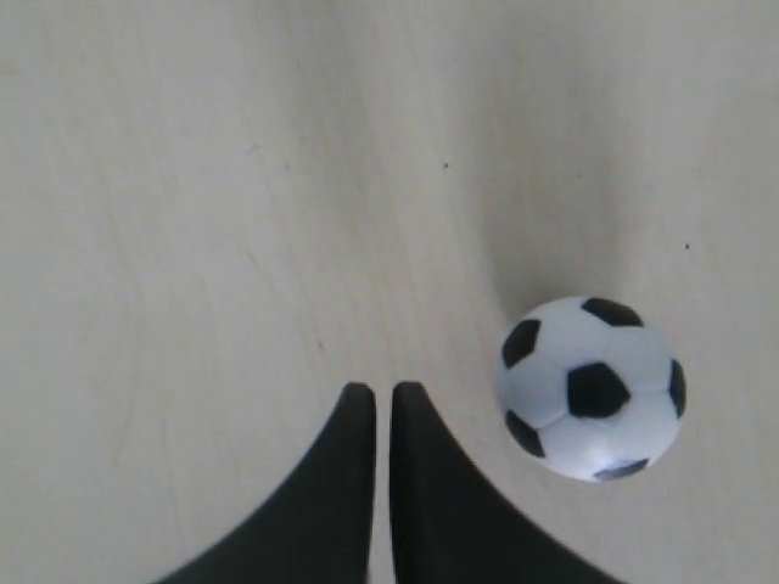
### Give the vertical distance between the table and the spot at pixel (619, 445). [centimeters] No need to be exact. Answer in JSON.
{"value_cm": 3}

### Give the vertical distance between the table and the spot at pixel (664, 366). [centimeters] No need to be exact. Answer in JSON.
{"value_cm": 3}

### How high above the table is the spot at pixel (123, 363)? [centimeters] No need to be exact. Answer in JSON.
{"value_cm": 0}

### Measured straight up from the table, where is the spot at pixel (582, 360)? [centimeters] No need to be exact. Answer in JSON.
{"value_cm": 3}

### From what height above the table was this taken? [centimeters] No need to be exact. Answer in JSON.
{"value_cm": 14}

